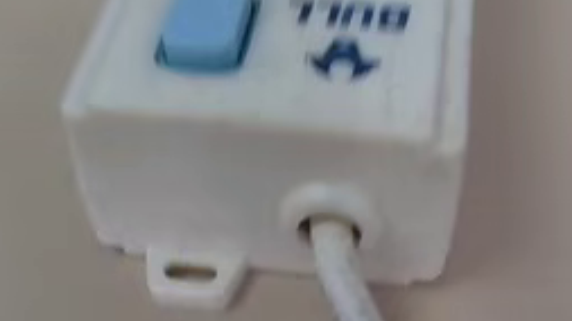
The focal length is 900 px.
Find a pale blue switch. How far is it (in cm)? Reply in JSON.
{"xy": [213, 7], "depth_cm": 14.5}
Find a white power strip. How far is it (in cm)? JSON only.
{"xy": [270, 82], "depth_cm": 14.0}
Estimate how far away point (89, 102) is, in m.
0.136
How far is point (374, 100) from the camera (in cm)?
13.9
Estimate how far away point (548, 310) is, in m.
0.158
